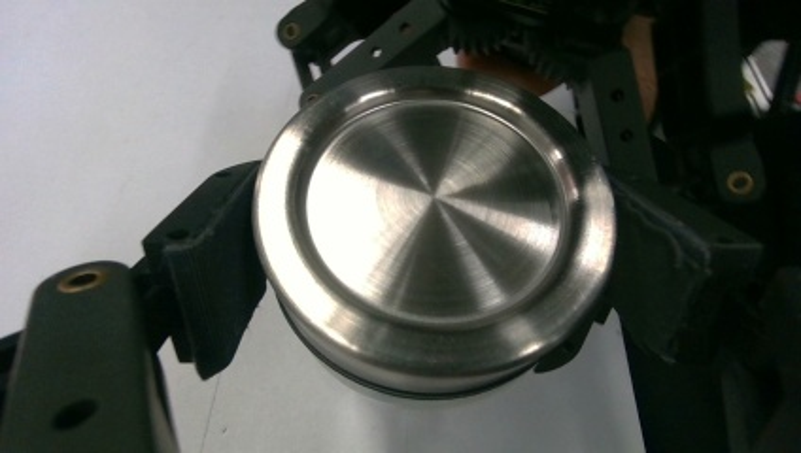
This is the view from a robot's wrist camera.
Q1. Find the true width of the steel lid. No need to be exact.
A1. I'd put it at 7 cm.

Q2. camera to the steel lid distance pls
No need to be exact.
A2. The steel lid sits about 8 cm away.

